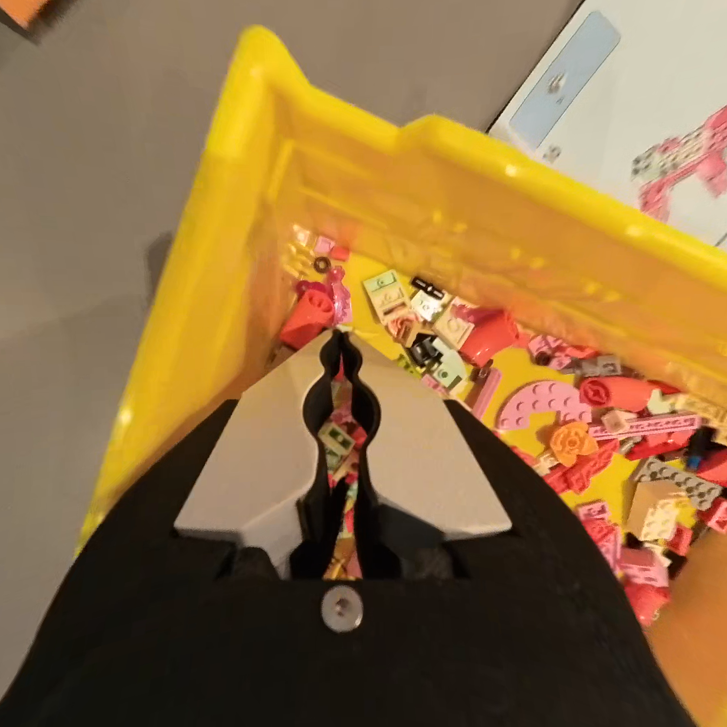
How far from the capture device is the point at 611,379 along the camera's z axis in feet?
0.561

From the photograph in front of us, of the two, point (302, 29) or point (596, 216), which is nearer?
point (596, 216)

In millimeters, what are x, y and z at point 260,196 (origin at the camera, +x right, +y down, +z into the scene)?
(-24, -38, 79)

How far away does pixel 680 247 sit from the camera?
73 millimetres

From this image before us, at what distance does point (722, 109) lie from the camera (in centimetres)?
16.3

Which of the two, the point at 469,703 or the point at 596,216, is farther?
the point at 596,216

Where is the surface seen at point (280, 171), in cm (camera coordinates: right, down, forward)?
(-2.0, -4.6, 8.5)

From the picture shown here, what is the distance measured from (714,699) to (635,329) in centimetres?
21.3

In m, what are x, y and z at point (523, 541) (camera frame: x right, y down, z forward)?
(0.029, 0.032, 0.064)

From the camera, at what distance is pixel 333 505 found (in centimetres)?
18.0

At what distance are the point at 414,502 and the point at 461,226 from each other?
0.226 feet

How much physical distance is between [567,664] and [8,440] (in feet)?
0.789

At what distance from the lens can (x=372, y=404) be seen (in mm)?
98

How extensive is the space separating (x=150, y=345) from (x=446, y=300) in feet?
0.424

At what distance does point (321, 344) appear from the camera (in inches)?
4.70

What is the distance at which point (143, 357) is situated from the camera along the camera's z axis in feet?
0.222

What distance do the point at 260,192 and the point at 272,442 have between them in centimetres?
5.7

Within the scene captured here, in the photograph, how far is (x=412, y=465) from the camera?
77mm

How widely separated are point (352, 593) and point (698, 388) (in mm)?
189

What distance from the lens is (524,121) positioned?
15.7 centimetres

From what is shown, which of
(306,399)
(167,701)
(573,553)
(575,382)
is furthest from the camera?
(575,382)

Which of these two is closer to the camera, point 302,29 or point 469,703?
point 469,703

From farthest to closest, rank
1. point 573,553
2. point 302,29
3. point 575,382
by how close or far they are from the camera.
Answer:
point 575,382 → point 302,29 → point 573,553
